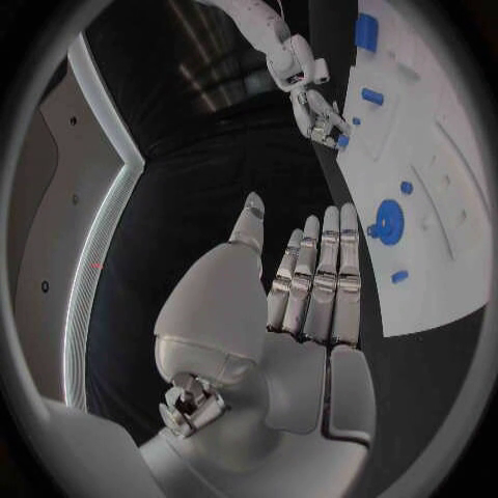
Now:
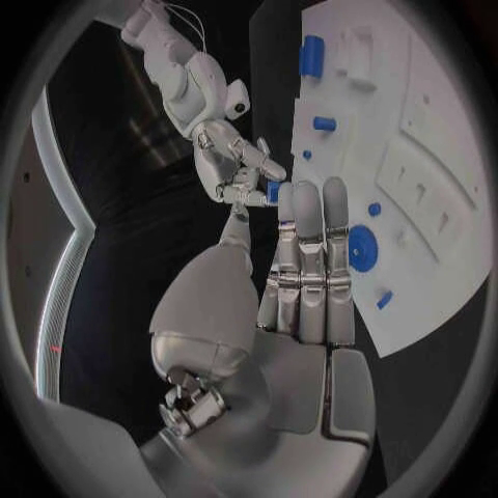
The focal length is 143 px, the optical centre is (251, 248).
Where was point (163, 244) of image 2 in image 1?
[209, 183]
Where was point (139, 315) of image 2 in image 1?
[180, 244]
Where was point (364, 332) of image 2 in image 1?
[379, 306]
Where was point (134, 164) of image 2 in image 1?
[184, 107]
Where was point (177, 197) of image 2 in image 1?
[226, 142]
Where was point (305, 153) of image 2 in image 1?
[354, 119]
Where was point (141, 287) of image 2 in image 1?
[185, 220]
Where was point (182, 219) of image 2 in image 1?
[229, 162]
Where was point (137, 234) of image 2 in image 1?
[184, 172]
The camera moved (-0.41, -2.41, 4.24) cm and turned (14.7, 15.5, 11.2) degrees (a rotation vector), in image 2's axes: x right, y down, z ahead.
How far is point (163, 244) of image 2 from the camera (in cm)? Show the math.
In image 1: (209, 183)
Lens distortion: too large to triangulate
Depth ~ 96.8 cm
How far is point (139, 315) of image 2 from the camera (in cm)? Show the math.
In image 1: (180, 244)
Lens distortion: too large to triangulate
Depth ~ 64.5 cm
